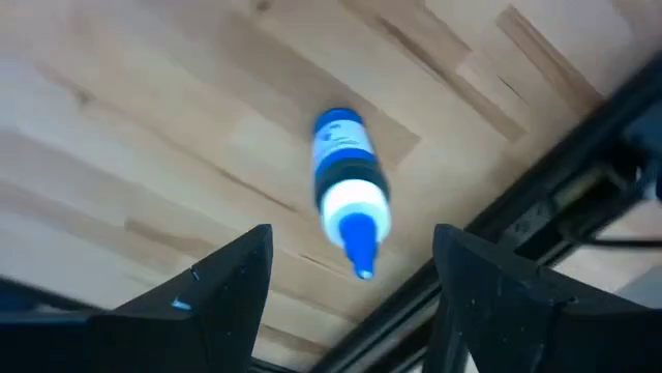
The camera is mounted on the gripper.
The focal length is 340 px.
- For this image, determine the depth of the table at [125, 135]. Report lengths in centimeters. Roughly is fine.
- 21 cm
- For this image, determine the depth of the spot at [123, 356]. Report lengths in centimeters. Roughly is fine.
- 4 cm
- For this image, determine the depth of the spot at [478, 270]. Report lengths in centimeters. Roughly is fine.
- 8 cm
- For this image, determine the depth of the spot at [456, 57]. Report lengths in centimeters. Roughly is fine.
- 20 cm
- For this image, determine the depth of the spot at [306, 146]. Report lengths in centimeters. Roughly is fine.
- 22 cm
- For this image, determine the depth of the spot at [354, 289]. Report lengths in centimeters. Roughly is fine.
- 30 cm
